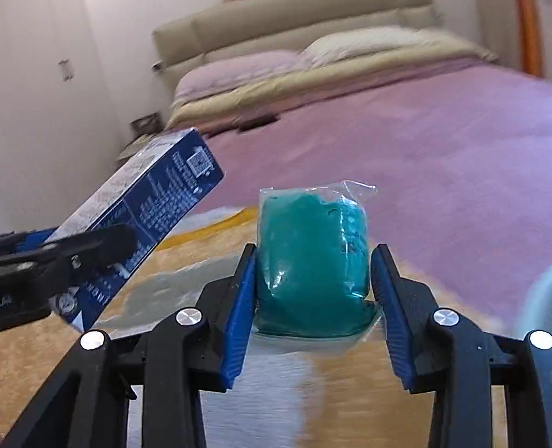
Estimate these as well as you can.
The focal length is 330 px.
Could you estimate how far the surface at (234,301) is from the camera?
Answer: about 9 centimetres
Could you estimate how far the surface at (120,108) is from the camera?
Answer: about 217 centimetres
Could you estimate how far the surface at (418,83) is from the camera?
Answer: about 132 centimetres
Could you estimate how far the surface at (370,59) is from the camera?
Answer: about 141 centimetres
